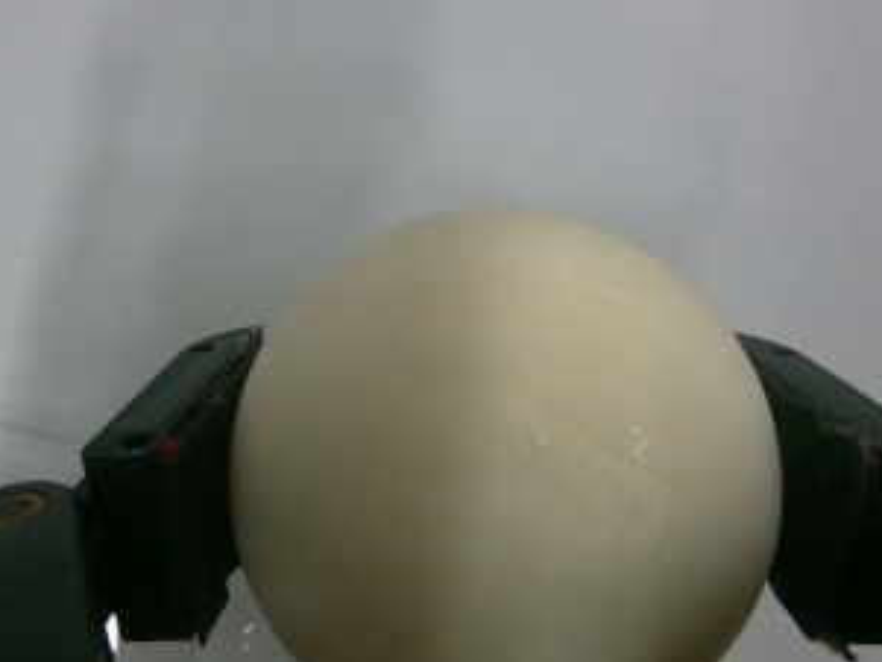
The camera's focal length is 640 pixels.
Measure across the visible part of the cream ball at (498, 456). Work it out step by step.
True size ≈ 6.5 cm
Edges: (232, 456), (777, 456)
Size in pixels = 777 - 232 = 545 px
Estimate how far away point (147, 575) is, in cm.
7.0
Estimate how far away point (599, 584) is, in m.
0.065
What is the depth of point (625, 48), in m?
0.131
